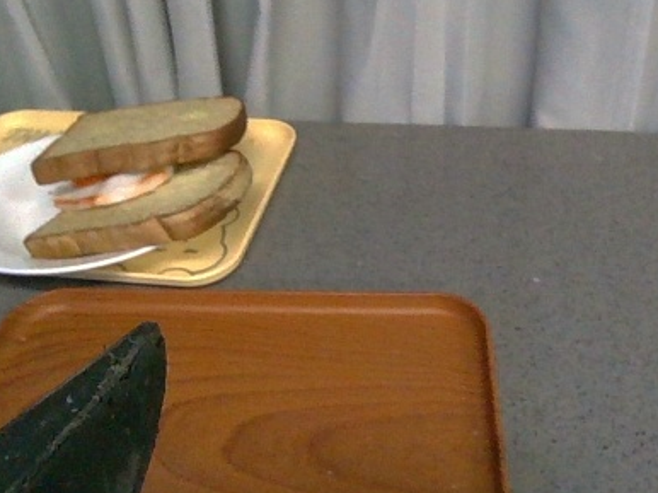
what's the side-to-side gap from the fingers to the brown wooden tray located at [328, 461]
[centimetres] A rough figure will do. Left 4 centimetres.
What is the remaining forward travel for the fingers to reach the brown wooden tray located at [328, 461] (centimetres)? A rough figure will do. 16 centimetres.
